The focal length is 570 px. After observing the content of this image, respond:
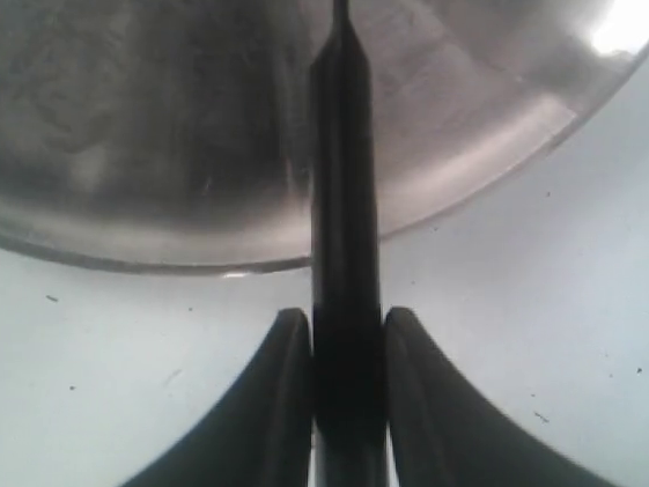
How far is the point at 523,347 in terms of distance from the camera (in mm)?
186

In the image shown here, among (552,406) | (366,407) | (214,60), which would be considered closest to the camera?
(366,407)

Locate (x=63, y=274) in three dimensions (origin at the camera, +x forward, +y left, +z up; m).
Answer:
(0.155, 0.070, -0.008)

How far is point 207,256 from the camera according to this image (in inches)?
6.08

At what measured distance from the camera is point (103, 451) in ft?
0.57

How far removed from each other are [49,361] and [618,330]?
17.5cm

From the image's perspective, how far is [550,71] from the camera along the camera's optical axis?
0.15m

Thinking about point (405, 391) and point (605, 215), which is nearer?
point (405, 391)

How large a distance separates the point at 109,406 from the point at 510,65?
0.15 meters

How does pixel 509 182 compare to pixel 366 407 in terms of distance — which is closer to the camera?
pixel 366 407

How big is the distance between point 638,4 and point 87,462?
20.4cm

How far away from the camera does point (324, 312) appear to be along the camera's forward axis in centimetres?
11.3

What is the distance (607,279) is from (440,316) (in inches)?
2.19

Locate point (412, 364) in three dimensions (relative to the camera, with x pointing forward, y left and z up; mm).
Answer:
(91, -14, -19)

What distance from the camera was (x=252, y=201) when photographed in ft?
0.50

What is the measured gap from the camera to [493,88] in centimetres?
15.4

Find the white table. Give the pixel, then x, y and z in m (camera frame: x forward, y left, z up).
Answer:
(545, 342), at (0.186, -0.072, -0.032)

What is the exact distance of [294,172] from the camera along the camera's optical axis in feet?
0.50
